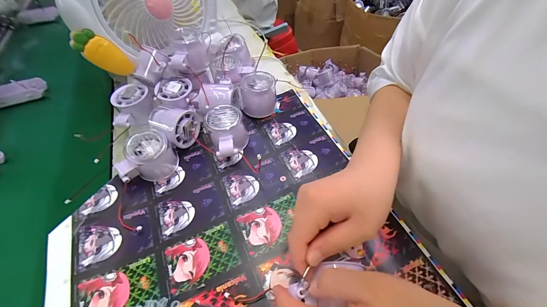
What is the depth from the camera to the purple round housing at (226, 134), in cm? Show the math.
Edge pixels: (218, 105), (236, 153)
Physical span parallel to the image plane ≈ 7.7 cm
Span in the image = √((236 - 218)² + (153 - 105)²) = 51 px
Focal length ≈ 250 px
Depth = focal length × physical span / span in the image = 250 × 7.7 / 51 = 37.7 cm
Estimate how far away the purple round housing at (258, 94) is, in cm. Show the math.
Edge pixels: (258, 71), (258, 118)
Physical span parallel to the image plane ≈ 8.0 cm
Span in the image = 118 - 71 = 47 px
Depth = focal length × physical span / span in the image = 250 × 8.0 / 47 = 42.6 cm
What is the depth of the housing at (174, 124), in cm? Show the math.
Edge pixels: (148, 122), (200, 122)
Physical span parallel to the image plane ≈ 8.2 cm
Span in the image = 200 - 148 = 52 px
Depth = focal length × physical span / span in the image = 250 × 8.2 / 52 = 39.4 cm
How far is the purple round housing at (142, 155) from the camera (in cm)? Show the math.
Edge pixels: (114, 165), (178, 165)
Physical span parallel to the image plane ≈ 9.0 cm
Span in the image = 178 - 114 = 64 px
Depth = focal length × physical span / span in the image = 250 × 9.0 / 64 = 35.2 cm
